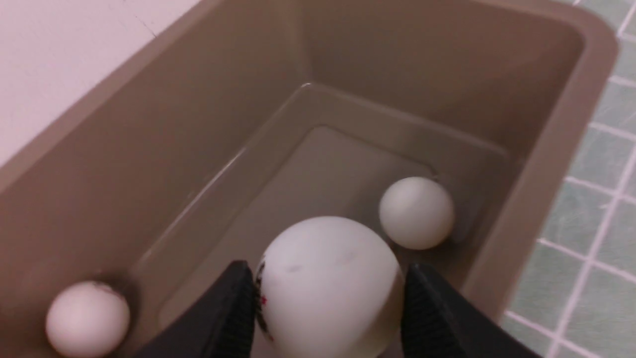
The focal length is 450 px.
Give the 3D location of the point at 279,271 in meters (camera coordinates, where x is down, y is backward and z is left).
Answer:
(0.021, -0.108, 0.010)

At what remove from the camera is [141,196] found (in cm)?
28.8

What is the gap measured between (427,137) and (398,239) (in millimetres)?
91

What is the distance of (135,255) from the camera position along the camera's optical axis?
0.936 ft

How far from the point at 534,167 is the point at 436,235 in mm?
77

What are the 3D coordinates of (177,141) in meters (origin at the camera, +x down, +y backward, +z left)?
(-0.029, -0.298, 0.095)

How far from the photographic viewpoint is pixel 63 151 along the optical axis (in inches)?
9.48

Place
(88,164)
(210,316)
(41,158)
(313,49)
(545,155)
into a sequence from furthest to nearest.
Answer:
(313,49)
(88,164)
(41,158)
(545,155)
(210,316)

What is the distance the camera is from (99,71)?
260 mm

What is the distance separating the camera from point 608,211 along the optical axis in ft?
0.861

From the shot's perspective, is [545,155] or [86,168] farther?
[86,168]

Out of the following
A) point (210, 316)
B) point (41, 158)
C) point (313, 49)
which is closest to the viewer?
point (210, 316)

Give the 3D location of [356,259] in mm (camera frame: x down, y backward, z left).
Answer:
(18, -111, -9)

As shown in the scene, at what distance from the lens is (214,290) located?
0.100m

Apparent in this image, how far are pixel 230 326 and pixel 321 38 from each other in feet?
0.859

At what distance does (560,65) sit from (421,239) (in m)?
0.111

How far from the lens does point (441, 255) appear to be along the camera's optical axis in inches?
10.08

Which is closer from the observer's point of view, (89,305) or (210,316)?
(210,316)

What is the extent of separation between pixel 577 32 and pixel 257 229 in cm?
20.5

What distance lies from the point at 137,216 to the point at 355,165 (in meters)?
0.146

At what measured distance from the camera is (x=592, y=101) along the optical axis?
19.3 cm

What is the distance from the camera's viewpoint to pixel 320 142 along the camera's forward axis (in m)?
0.322

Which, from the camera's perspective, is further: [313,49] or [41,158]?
[313,49]
